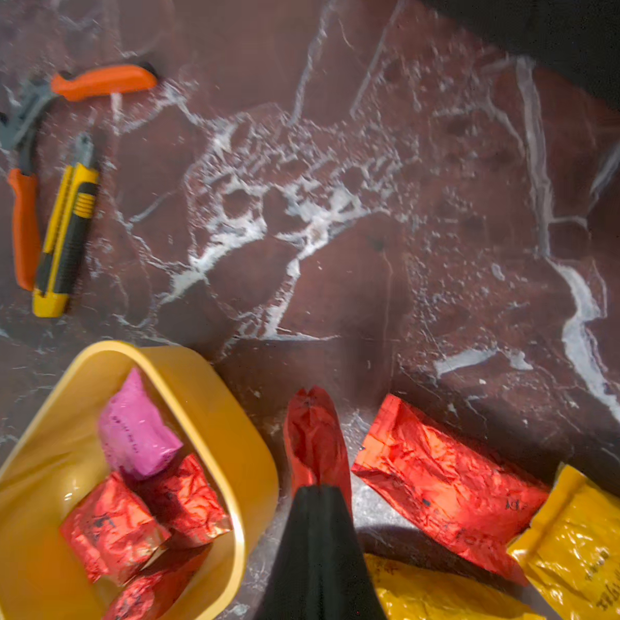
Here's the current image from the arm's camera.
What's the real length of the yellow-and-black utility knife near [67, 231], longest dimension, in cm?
Roughly 15.4 cm.
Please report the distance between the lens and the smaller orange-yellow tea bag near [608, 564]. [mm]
Roughly 149 mm.
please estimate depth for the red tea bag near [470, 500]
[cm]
Roughly 17.7 cm.
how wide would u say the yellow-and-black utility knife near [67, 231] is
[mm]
Roughly 34 mm.
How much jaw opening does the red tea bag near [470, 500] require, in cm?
Roughly 5.1 cm.
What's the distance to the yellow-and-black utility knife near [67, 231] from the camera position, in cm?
Roughly 30.1 cm.
